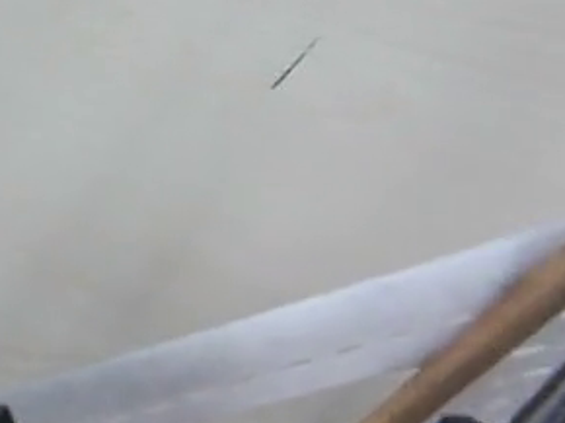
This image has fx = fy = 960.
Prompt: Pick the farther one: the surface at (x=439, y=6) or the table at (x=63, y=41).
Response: table at (x=63, y=41)

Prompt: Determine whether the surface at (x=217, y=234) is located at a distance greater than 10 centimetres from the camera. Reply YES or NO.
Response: YES.

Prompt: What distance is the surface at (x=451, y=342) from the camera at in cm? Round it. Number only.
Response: 16

